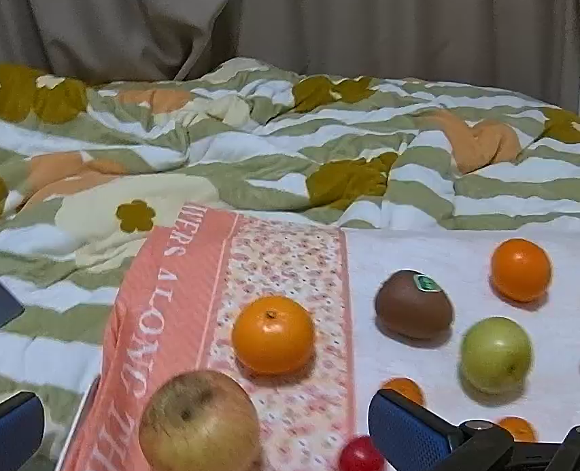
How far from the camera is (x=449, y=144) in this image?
97.0cm

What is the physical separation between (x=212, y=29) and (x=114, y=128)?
0.486m

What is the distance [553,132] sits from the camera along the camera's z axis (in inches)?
44.27

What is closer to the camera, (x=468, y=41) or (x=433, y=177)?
(x=433, y=177)

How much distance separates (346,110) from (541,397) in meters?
0.976

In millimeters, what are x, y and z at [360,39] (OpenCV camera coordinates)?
(231, -606, 1485)

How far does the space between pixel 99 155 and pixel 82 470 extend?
2.699 ft

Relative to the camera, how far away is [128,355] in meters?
0.361

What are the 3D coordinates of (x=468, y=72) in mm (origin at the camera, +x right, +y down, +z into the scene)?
(597, -535, 1536)

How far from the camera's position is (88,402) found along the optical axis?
0.954 ft

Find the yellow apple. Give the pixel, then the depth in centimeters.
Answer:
(200, 431), 25.6 centimeters

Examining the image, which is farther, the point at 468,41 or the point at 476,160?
the point at 468,41

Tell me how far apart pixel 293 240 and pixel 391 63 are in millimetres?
1204

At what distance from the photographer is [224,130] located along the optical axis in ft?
3.401

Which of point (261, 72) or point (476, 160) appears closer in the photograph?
point (476, 160)

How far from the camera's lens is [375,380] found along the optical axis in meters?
0.354

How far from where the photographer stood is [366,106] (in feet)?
3.997

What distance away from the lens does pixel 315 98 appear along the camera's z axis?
1262 millimetres
